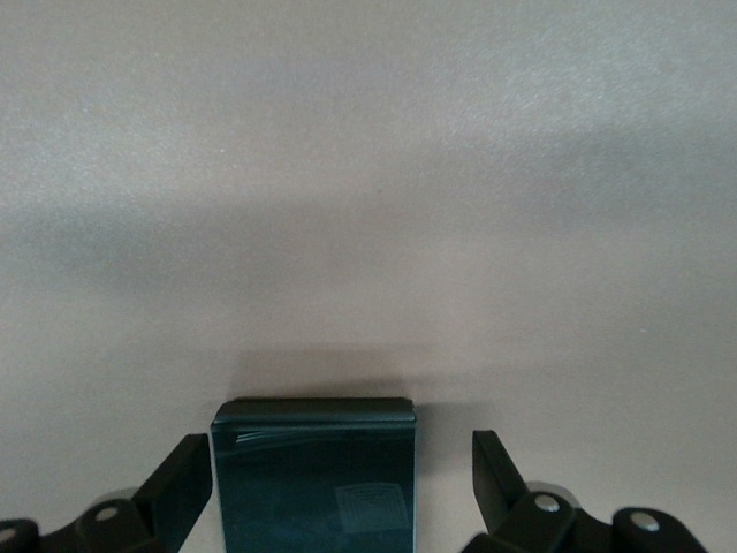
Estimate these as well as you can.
how far between the point at [313, 477] and the spot at pixel [271, 138]
I need it in cm.
=> 11.4 centimetres
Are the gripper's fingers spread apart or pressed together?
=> The gripper's fingers are spread apart.
camera to the spot at pixel [120, 469] distance pls
I need it in cm.
=> 17.0 centimetres
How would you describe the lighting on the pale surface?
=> Dim and uneven, with soft shadows
Camera-to-spot at pixel [271, 138] range? I need it in cm.
=> 14.3 centimetres
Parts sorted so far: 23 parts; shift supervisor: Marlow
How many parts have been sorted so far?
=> 23 parts
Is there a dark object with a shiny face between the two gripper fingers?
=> Yes, a dark, shiny object sits between the fingers.
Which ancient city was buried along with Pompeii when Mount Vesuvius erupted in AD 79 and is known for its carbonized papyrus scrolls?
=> The city was Herculaneum.
